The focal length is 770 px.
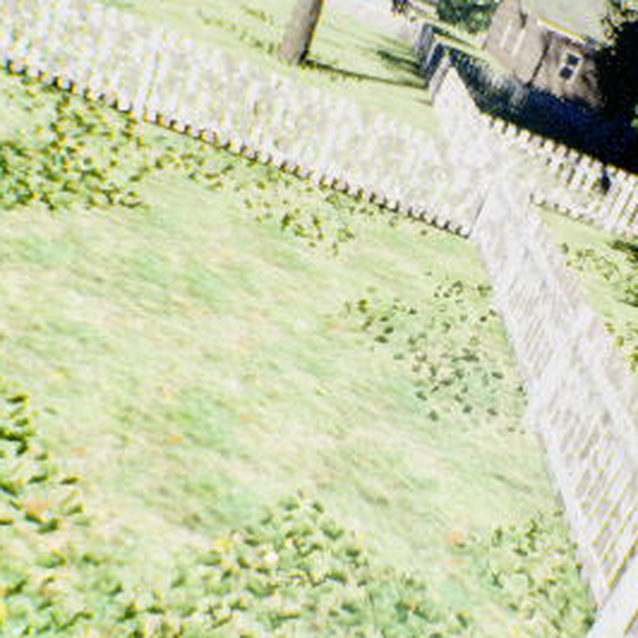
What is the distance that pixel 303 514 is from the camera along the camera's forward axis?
5.05m

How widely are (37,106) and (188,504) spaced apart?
6.91 meters

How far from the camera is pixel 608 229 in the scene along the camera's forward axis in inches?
595

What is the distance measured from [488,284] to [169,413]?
557cm

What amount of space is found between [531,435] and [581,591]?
1860 mm

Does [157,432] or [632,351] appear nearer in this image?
[157,432]

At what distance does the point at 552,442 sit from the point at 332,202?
5.47 metres

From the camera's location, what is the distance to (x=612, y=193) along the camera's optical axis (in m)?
14.8

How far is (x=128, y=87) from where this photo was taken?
1084cm

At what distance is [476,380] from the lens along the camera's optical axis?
7426 millimetres

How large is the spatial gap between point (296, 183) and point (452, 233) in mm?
2423

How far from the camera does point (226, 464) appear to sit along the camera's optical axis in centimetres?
527

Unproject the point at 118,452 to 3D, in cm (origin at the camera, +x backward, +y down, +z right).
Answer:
(-509, 80, -116)

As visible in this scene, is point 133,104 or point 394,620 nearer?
point 394,620

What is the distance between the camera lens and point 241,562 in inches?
179

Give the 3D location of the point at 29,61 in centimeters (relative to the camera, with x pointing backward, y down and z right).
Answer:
(-1085, -342, -365)

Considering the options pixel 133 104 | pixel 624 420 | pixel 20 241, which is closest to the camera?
pixel 624 420

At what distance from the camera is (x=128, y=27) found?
10.5m

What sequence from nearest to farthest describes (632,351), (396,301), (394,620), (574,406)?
(394,620) → (574,406) → (396,301) → (632,351)

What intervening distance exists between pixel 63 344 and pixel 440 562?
10.0ft

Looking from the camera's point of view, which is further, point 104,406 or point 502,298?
point 502,298

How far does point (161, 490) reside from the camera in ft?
16.1

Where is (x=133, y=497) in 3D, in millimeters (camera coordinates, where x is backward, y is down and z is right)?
(-4788, 1014, -1012)
